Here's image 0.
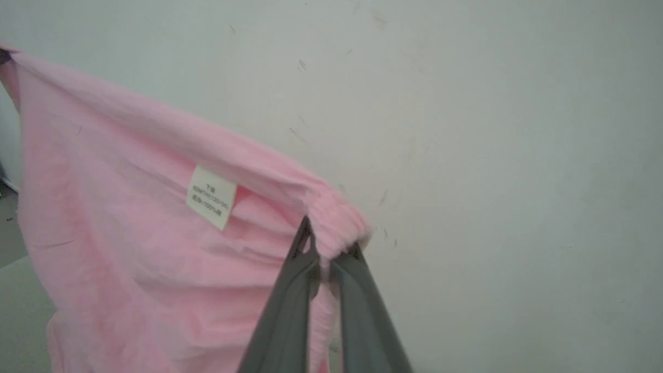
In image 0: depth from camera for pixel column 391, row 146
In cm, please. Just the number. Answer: 35
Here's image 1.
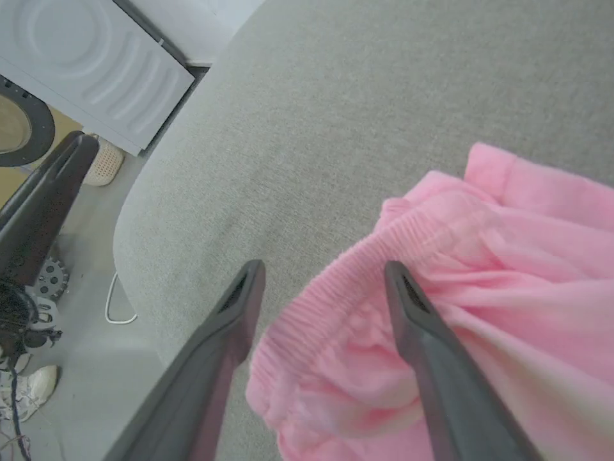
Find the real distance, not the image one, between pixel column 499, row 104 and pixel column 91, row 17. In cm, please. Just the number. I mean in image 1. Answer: 139
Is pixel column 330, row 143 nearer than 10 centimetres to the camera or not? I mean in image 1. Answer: no
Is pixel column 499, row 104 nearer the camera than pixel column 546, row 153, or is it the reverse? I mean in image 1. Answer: pixel column 546, row 153
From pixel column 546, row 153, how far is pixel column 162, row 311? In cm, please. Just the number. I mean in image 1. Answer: 27
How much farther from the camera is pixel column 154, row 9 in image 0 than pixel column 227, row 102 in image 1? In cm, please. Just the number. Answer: 14
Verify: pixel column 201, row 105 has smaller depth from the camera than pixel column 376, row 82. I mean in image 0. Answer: no
